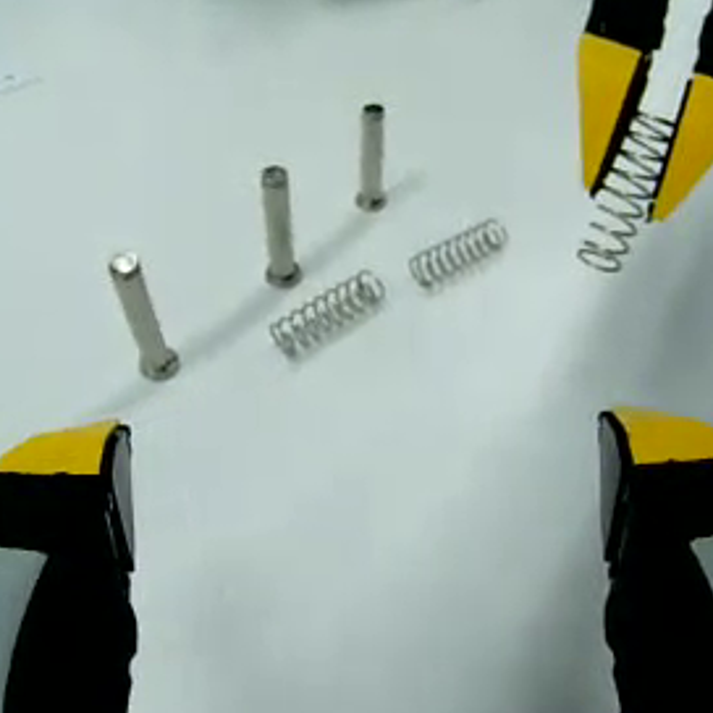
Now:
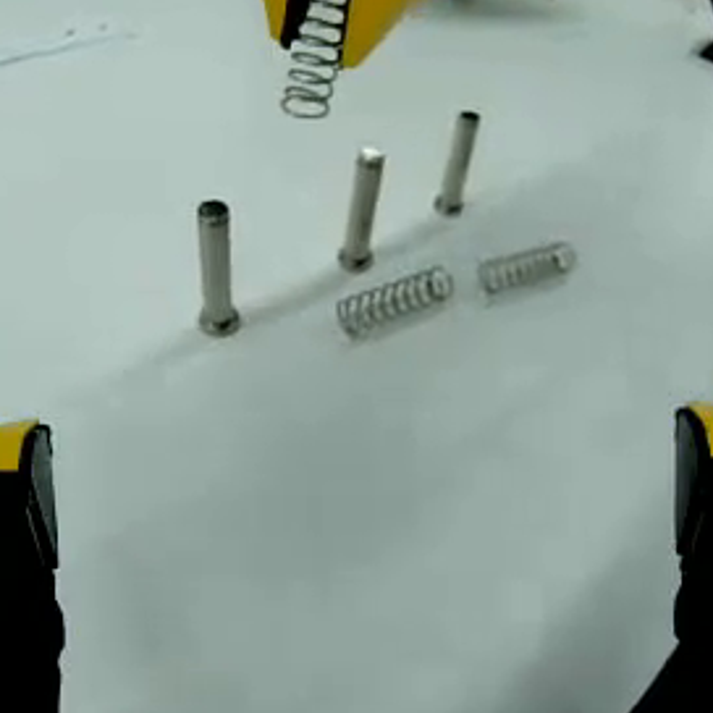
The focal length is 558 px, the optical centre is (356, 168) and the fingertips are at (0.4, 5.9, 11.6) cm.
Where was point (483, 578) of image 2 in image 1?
[452, 579]
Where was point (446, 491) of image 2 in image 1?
[406, 497]
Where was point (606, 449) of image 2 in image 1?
[563, 430]
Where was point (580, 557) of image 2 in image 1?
[549, 543]
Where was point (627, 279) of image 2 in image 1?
[561, 246]
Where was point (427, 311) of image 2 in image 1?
[363, 316]
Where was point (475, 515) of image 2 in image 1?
[437, 517]
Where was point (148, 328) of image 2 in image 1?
[94, 383]
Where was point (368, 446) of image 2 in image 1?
[322, 464]
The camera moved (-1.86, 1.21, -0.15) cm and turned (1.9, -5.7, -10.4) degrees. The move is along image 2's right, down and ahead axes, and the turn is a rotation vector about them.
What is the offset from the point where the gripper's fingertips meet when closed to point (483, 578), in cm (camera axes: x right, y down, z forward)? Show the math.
In image 1: (452, 579)
Lens distortion: large, but it mostly cancels out here
Without the rotation = (452, 579) rotated by (-1.9, 5.7, 10.4) degrees = (432, 631)
Shift in y = 631 - 578 = 53 px
Pixels from centre = 631 - 168 = 463 px
Depth = (focal length · move down - pixels from centre · move ahead) / shift = (558 · 1.21 - 463 · (-0.15)) / 53 = (675.18 - (-69.45)) / 53 = 744.63 / 53 = 14.0 cm
Right of the camera ≈ 4.1 cm
Down from the camera ≈ 13.2 cm
From the fingertips = (right, down, depth) - fingertips = (4.1, 13.2, 14.0) - (0.4, 5.9, 11.6) = (3.7, 7.3, 2.4) cm
Is that point where the fingertips would close? no
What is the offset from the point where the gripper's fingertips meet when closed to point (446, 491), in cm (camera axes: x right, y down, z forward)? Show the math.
In image 1: (406, 497)
Lens distortion: too large to triangulate
Depth by eye ≈ 16.8 cm
Right of the camera ≈ 3.1 cm
Down from the camera ≈ 11.2 cm
From the fingertips = (right, down, depth) - fingertips = (3.1, 11.2, 16.8) - (0.4, 5.9, 11.6) = (2.7, 5.3, 5.2) cm
Is that point where the fingertips would close? no
